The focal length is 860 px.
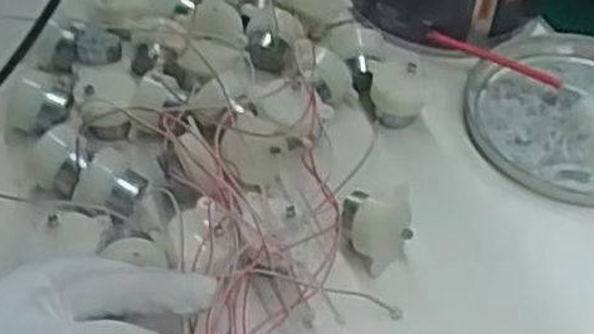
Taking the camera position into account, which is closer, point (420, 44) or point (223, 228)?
point (223, 228)

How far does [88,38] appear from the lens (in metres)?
0.48

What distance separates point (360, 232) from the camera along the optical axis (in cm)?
40.7

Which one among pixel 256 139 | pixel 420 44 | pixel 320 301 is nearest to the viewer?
pixel 320 301

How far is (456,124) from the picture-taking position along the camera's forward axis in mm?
481

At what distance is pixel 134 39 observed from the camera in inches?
18.84

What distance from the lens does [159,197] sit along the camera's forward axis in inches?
16.59

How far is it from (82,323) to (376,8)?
0.908ft

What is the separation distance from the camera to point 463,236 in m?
0.43

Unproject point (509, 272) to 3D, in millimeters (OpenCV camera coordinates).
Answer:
(104, 52, 414)

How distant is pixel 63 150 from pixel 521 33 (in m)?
0.28

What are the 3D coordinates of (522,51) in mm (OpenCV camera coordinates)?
(139, -71, 528)

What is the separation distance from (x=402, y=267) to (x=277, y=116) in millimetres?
99

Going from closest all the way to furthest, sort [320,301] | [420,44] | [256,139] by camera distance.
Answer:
[320,301], [256,139], [420,44]

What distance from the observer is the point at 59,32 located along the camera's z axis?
1.587 ft

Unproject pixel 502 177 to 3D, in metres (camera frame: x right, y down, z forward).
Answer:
(0.111, 0.005, 0.459)

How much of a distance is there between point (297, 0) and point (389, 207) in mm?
161

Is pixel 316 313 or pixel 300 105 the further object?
pixel 300 105

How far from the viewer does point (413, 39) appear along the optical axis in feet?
1.72

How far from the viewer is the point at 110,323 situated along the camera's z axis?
32.7 centimetres

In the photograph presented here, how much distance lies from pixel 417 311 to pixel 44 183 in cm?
19.0

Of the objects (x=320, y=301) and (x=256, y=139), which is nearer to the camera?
(x=320, y=301)

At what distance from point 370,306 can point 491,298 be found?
0.198 ft
